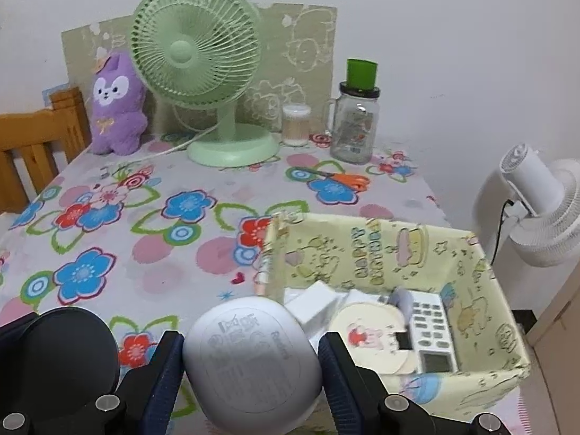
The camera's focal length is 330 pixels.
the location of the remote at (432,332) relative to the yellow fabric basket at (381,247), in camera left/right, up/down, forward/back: 2 inches right, 3 inches down and 1 inch back
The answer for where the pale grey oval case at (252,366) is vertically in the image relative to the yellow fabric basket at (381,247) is down.
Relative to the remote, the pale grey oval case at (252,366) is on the left in the image.
